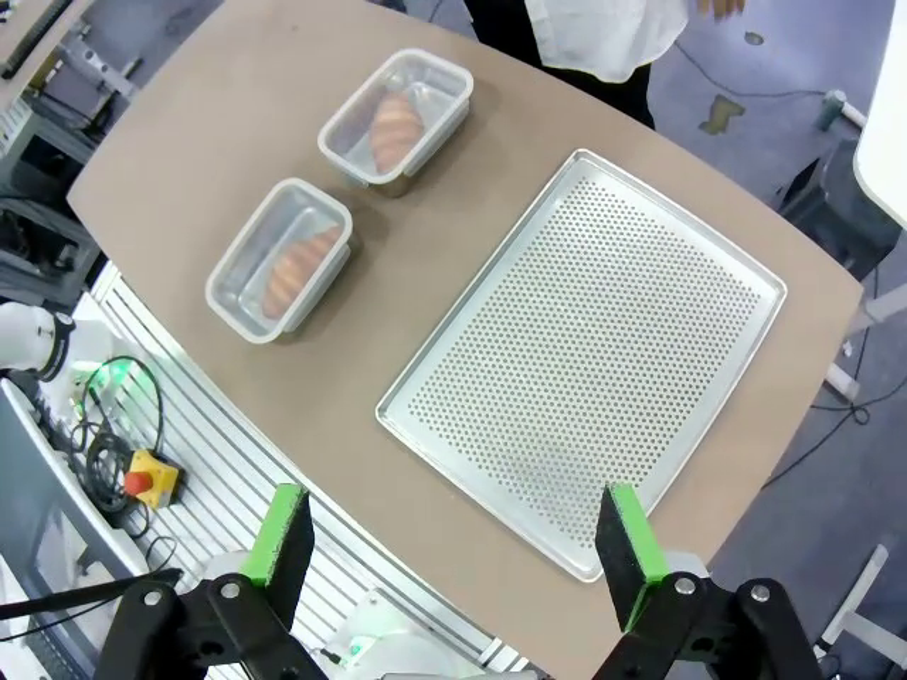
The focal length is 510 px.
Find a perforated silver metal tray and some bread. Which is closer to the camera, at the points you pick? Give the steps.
Perforated silver metal tray: pixel (597, 346), depth ≈ 54.7 cm
Bread: pixel (398, 128), depth ≈ 64.1 cm
Compare the depths: 54.7 < 64.1
Closer to the camera: perforated silver metal tray
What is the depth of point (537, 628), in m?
0.503
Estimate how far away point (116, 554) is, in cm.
70.0
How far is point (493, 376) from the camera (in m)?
0.562
